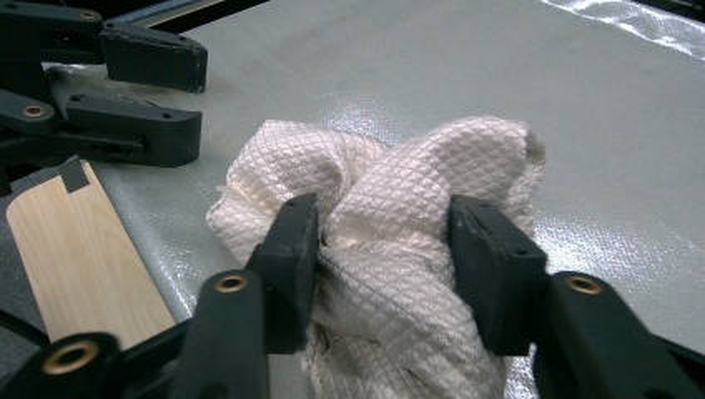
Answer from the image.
**Question:** What's the length of the vector from the surface at (584, 286) to the surface at (654, 19) in millimeters?
**Answer:** 259 millimetres

**Question:** Give me the depth of the bunched cloth at (399, 192). Answer in millimeters.
**Answer:** 94 millimetres

**Question:** Depth reading at the surface at (235, 73) in millimeters?
**Answer:** 213 millimetres

**Question:** What's the distance to the surface at (604, 293) from the camera position in millimeters?
**Answer:** 64 millimetres

**Question:** From the camera's point of view, how much farther is the surface at (654, 19) than the surface at (197, 200) in millimeters?
**Answer:** 81 millimetres

**Question:** Which is the closer of the two, the surface at (670, 54) or the surface at (47, 17)?
**Answer:** the surface at (47, 17)

